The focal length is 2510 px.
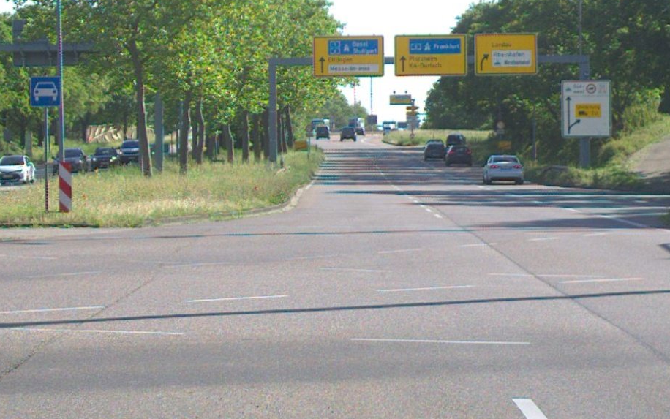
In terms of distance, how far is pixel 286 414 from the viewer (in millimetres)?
14810

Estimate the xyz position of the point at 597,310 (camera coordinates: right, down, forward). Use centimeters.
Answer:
(254, 97, 2425)

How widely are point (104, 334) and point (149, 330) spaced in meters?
0.39

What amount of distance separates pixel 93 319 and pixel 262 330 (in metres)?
2.26

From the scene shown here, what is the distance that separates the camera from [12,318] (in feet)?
74.9

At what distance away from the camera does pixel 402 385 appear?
16.5 m

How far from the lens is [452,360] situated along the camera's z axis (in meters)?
18.6

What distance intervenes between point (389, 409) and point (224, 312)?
883cm

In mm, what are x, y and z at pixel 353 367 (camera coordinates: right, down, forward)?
(133, 1122, 17943)

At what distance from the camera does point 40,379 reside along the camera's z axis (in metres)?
16.9

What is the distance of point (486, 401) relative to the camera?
1553cm

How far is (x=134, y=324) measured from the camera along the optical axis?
21898mm

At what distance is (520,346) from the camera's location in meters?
19.9

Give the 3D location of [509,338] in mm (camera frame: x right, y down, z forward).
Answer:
(1420, 1041, 20436)

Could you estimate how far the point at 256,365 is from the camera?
1801cm
